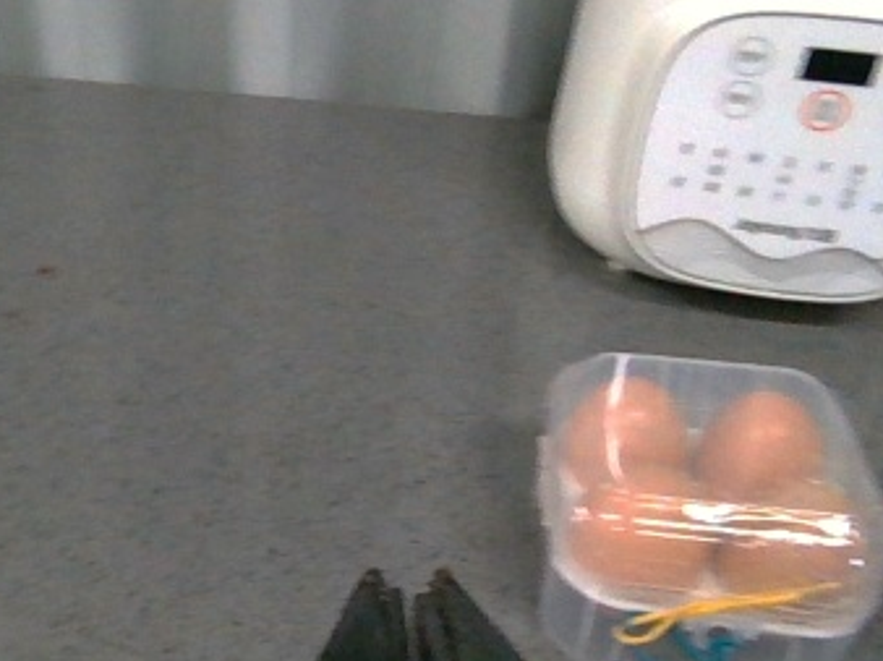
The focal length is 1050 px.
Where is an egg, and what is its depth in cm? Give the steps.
Position in the image: (761, 440)
Edge pixels: (699, 463), (816, 424)
Apparent size = sqrt((816 - 699)^2 + (463 - 424)^2) = 123 px
Physical size ≈ 3.9 cm
Distance from the camera = focal length * physical size / apparent size = 1050 * 3.9 / 123 = 33.3 cm
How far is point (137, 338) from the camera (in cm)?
48.2
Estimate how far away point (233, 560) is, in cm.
36.3
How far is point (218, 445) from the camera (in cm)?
41.8
